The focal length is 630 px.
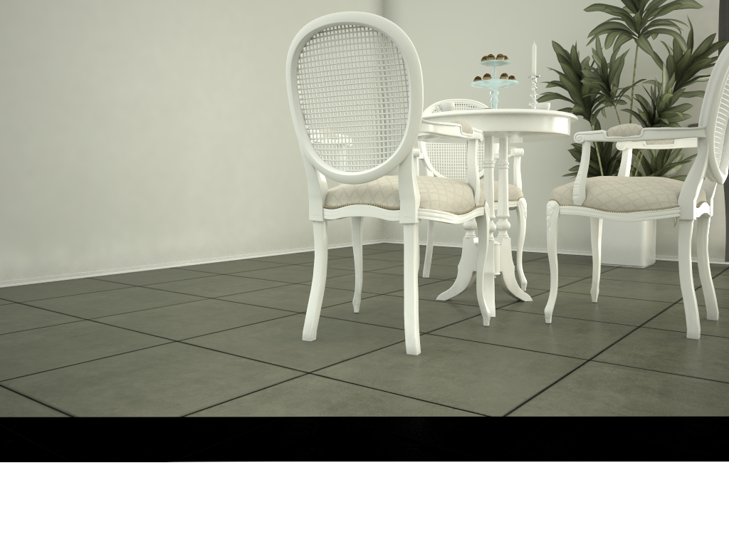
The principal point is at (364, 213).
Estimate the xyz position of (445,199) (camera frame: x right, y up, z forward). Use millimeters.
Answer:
(266, 47, 2072)

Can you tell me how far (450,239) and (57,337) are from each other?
3.92m

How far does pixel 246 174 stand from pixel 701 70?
3333 millimetres

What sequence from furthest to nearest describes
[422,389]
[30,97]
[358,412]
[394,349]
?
[30,97]
[394,349]
[422,389]
[358,412]

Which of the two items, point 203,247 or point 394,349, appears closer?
point 394,349

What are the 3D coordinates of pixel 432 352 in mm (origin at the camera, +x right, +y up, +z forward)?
(216, -442, 2001)

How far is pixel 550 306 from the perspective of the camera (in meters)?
2.42

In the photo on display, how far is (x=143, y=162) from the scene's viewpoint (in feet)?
13.2

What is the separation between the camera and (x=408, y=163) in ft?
6.41

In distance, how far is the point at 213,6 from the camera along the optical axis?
4.43m

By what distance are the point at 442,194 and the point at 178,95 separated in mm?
2716

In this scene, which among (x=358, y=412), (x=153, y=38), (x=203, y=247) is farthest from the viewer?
(x=203, y=247)

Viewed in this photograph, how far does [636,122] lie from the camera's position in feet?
15.3

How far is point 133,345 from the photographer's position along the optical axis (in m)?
2.10

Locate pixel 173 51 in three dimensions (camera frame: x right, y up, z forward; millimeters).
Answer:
(-1272, 1081, 4183)

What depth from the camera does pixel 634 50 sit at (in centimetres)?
466

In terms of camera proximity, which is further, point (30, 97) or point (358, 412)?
point (30, 97)

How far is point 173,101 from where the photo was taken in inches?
165

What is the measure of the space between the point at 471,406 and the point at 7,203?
292 centimetres

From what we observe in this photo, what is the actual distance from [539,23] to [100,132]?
3.45m

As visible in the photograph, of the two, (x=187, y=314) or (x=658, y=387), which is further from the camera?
(x=187, y=314)

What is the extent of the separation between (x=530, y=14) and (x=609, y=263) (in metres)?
2.18

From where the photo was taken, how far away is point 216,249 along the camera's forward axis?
4.51m
